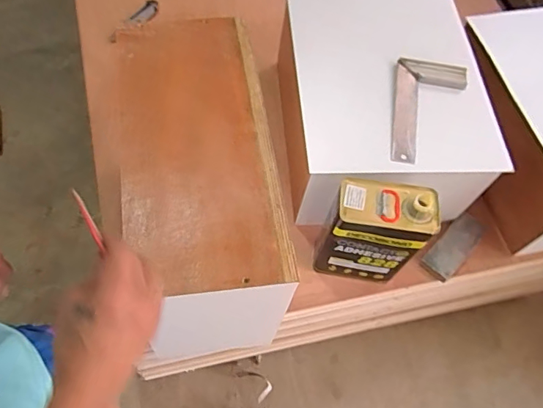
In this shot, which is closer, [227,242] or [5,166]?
[227,242]

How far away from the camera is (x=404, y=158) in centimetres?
87.7

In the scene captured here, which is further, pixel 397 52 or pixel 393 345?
pixel 393 345

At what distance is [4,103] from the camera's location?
5.234 feet

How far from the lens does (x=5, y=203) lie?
4.774 ft

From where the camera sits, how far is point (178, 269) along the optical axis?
586 mm

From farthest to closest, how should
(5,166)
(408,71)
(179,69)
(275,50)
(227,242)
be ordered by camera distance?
(5,166) → (275,50) → (408,71) → (179,69) → (227,242)

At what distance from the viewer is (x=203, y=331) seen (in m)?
0.835

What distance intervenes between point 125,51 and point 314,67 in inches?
16.77

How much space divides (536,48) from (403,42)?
0.294m

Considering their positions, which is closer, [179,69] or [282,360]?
[179,69]

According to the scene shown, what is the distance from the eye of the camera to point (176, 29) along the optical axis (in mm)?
783

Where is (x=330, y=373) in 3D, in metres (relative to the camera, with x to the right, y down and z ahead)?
(0.168, 0.484, 1.305)

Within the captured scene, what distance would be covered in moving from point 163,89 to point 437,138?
52.1 cm

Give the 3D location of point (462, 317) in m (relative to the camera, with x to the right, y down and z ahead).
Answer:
(0.559, 0.335, 1.384)

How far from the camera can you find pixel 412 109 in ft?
3.130

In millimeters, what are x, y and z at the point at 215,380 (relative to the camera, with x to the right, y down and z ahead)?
(-154, 487, 1242)

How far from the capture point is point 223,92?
0.728 meters

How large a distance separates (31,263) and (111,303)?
1183 millimetres

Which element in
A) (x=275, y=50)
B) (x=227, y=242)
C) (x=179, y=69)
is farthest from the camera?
(x=275, y=50)

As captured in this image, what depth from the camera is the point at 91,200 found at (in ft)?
4.928

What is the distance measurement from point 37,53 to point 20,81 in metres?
0.161

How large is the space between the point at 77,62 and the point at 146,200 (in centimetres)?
136.0
